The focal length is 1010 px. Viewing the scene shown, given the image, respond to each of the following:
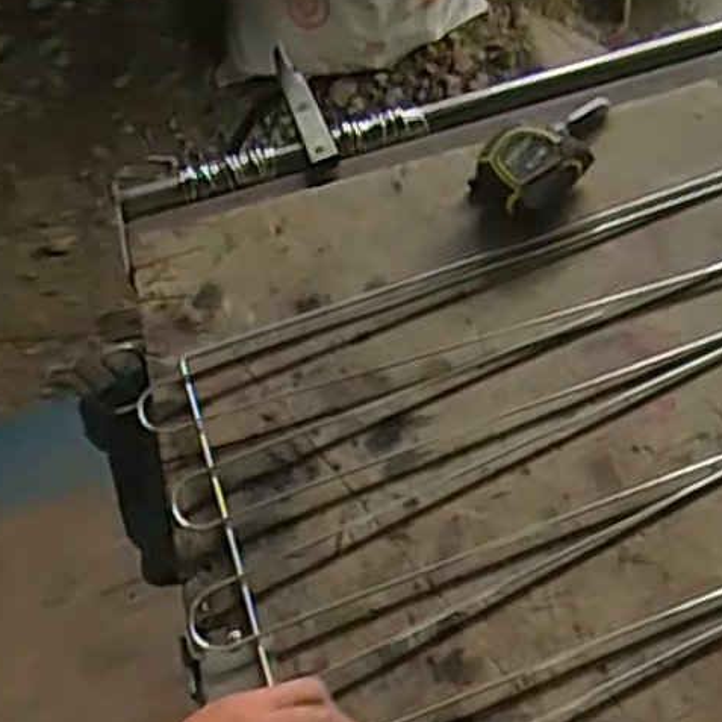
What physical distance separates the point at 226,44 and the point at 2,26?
21.02 inches

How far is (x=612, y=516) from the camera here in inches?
25.49

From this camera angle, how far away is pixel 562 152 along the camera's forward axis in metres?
0.77

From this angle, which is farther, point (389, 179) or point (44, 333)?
point (44, 333)

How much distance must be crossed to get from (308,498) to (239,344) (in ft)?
0.46

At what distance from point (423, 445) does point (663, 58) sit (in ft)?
1.41

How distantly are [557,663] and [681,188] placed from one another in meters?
0.39

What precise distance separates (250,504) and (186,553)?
0.05 m

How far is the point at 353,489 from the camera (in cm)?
68.7

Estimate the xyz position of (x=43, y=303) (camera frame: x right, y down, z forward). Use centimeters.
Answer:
(-56.3, -10.1, 190.3)

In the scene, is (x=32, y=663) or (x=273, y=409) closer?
(x=273, y=409)

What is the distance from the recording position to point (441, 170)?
831 mm

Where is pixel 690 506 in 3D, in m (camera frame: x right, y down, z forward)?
(0.217, 0.096, 0.641)

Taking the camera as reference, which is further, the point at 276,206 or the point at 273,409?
the point at 276,206

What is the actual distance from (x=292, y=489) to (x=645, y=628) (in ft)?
0.82

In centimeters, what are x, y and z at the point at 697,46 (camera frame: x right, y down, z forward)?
(30.0, -28.2, 88.1)

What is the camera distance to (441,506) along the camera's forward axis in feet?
2.21

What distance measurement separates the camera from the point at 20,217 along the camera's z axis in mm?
2033

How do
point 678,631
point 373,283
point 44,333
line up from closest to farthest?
point 678,631
point 373,283
point 44,333

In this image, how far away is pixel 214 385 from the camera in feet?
2.46

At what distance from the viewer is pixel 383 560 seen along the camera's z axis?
0.66 m

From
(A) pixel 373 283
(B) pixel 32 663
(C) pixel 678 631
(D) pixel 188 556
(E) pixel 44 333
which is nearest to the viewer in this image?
(C) pixel 678 631

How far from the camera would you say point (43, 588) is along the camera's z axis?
5.003 ft
